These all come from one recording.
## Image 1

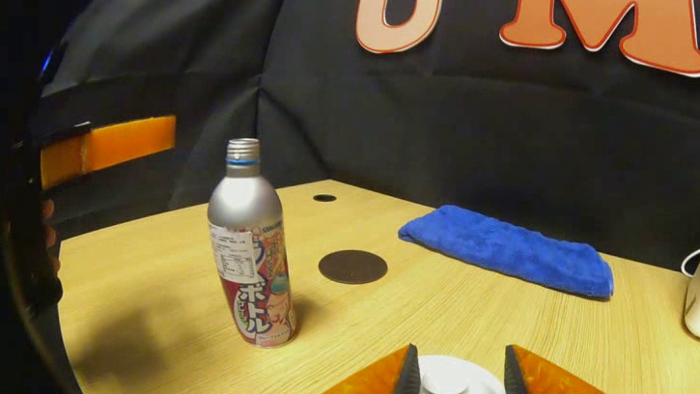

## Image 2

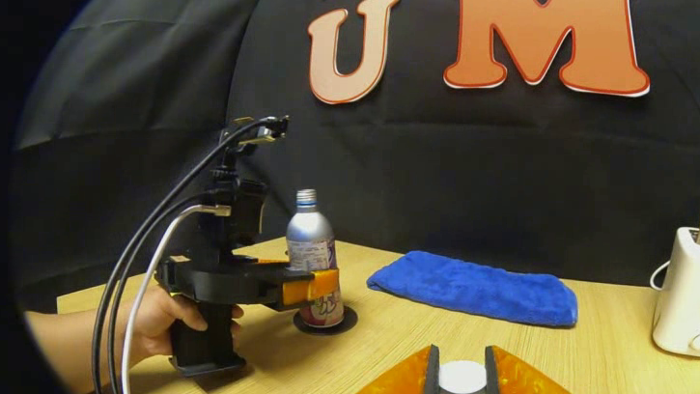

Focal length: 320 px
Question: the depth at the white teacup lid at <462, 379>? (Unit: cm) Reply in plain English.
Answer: Approximately 10.3 centimeters.

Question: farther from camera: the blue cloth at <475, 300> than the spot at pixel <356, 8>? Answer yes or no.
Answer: no

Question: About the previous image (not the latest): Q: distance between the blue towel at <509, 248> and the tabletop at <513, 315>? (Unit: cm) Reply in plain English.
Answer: Just about 16.5 centimeters.

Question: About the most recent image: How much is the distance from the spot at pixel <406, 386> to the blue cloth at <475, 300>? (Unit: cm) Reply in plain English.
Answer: Around 36.9 centimeters.

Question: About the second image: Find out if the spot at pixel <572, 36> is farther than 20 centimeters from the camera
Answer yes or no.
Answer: yes

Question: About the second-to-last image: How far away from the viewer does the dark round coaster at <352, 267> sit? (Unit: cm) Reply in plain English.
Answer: I'd estimate 42.7 centimeters.

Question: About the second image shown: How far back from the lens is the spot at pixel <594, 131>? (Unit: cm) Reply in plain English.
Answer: Around 36.7 centimeters.

